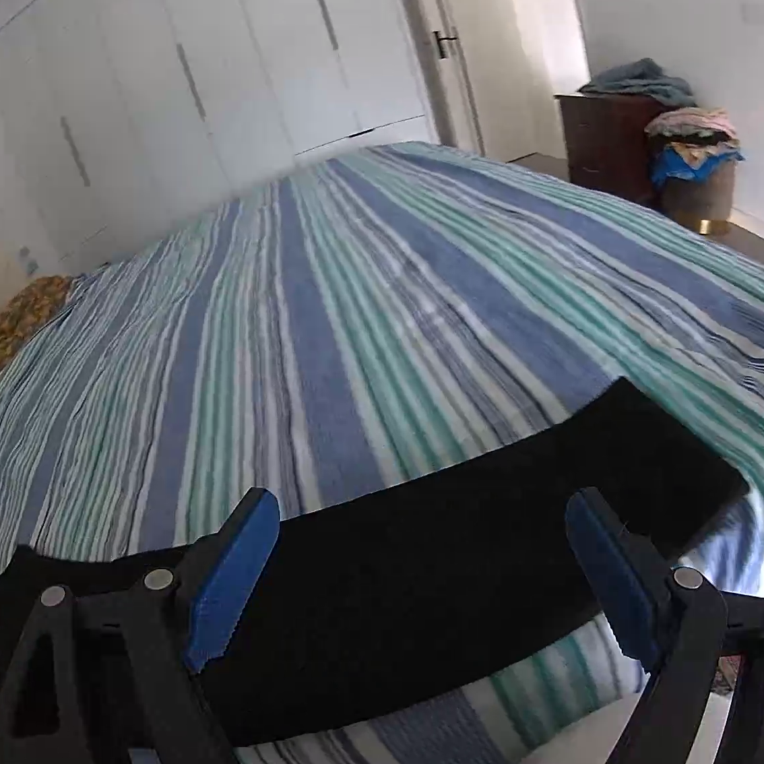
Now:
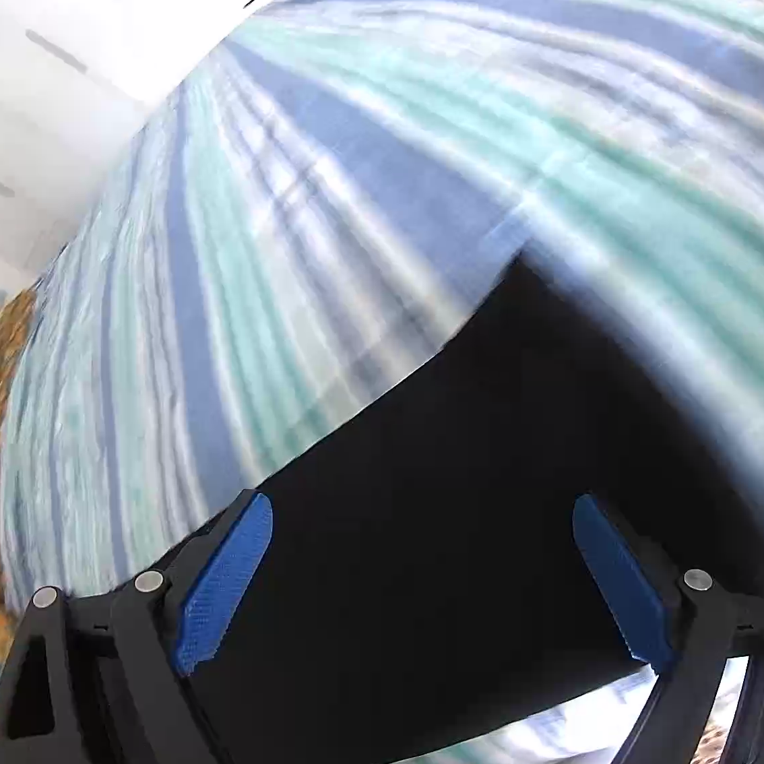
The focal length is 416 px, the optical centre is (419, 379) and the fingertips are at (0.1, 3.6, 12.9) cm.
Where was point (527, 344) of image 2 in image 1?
[610, 426]
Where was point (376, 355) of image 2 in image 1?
[508, 425]
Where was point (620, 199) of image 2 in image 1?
[660, 372]
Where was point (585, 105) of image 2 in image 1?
[645, 321]
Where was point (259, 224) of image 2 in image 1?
[404, 328]
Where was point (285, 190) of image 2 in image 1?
[430, 313]
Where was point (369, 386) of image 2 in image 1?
[499, 440]
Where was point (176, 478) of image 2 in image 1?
[285, 476]
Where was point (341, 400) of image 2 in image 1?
[477, 445]
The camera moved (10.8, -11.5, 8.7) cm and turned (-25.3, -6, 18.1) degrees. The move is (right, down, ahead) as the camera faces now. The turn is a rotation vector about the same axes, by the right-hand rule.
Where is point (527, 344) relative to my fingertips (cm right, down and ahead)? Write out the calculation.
In image 1: (610, 426)
Lens distortion: significant, but it mostly cancels in the depth
Corrected for the turn = (610, 426) rotated by (25.3, 6, -18.1) degrees = (660, 156)
Shift in y = 156 − 344 = -188 px
Pixels from centre = 156 − 379 = -223 px
Depth = (focal length × move down − pixels from centre × move ahead) ÷ shift = (416 × (-11.5) − (-223) × 8.7) ÷ (-188) = (-4784 − (-1940.1)) ÷ (-188) = -2843.9 ÷ (-188) = 15.1 cm
Right of the camera = (x − centre x) × depth ÷ focal length = (527 − 419) × 15.1 ÷ 416 = 3.9 cm
Down from the camera = (y − centre y) × depth ÷ focal length = (344 − 379) × 15.1 ÷ 416 = -1.3 cm
Offset = (right, down, depth) − fingertips = (3.9, -1.3, 15.1) − (0.1, 3.6, 12.9) = (3.8, -4.9, 2.2) cm
Would closing now pinch that exact spot? no
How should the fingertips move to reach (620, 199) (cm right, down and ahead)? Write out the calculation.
In image 1: (660, 372)
Lens distortion: significant, but it mostly cancels in the depth
Corrected for the turn = (660, 372) rotated by (25.3, 6, -18.1) degrees = (719, 60)
Shift in y = 60 − 199 = -139 px
Pixels from centre = 60 − 379 = -319 px
Depth = (focal length × move down − pixels from centre × move ahead) ÷ shift = (416 × (-11.5) − (-319) × 8.7) ÷ (-139) = (-4784 − (-2775.3)) ÷ (-139) = -2008.7 ÷ (-139) = 14.5 cm
Right of the camera ≈ 8.3 cm
Down from the camera ≈ -7.5 cm
Offset = (right, down, depth) − fingertips = (8.3, -7.5, 14.5) − (0.1, 3.6, 12.9) = (8.2, -11.1, 1.6) cm
Would closing now pinch that exact spot? no
